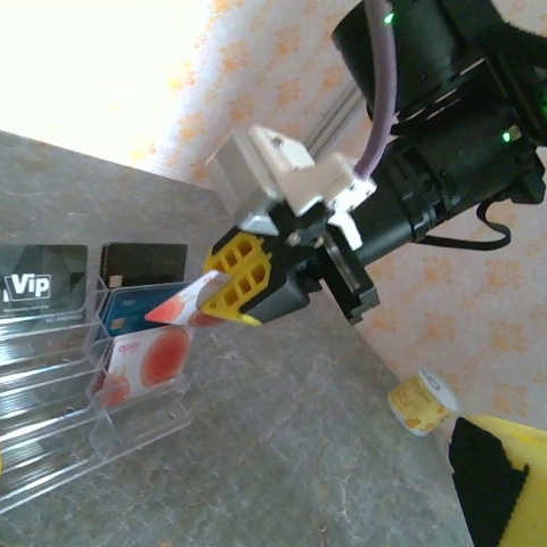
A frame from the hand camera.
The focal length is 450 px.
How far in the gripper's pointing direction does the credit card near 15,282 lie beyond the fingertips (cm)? approximately 16.4 cm
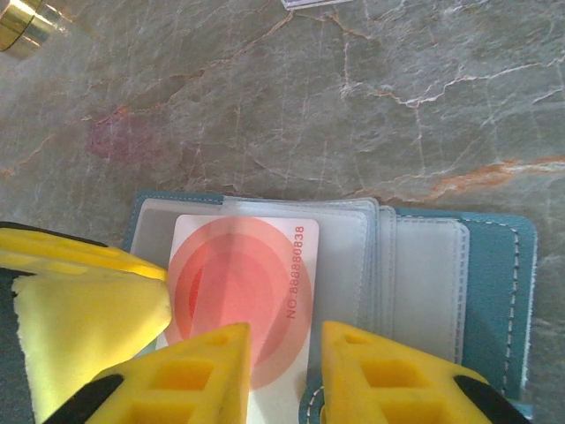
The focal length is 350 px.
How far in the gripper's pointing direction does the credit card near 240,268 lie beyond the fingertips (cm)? approximately 2.2 cm
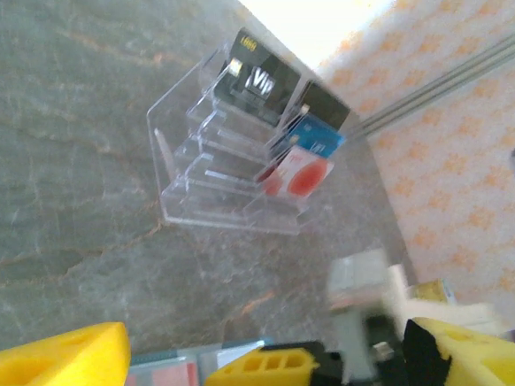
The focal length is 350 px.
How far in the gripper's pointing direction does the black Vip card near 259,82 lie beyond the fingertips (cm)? approximately 23.6 cm
